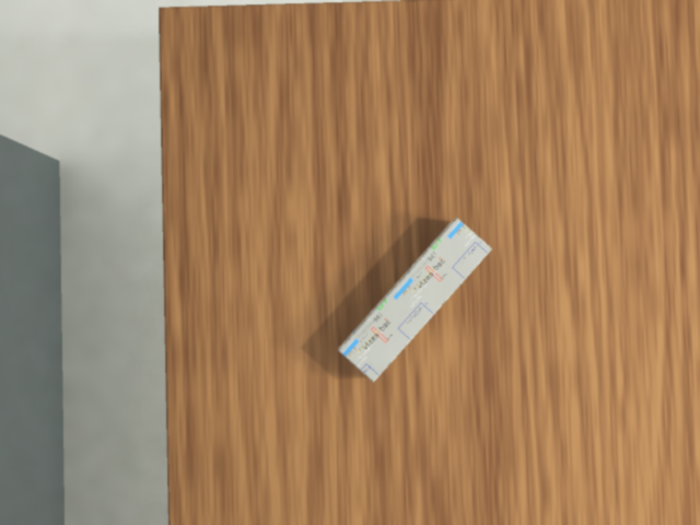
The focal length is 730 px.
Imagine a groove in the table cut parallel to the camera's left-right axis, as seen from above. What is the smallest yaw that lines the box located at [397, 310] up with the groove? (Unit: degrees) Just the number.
48

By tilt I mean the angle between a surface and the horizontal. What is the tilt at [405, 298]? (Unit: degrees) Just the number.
0

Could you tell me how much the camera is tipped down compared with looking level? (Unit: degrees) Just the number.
88

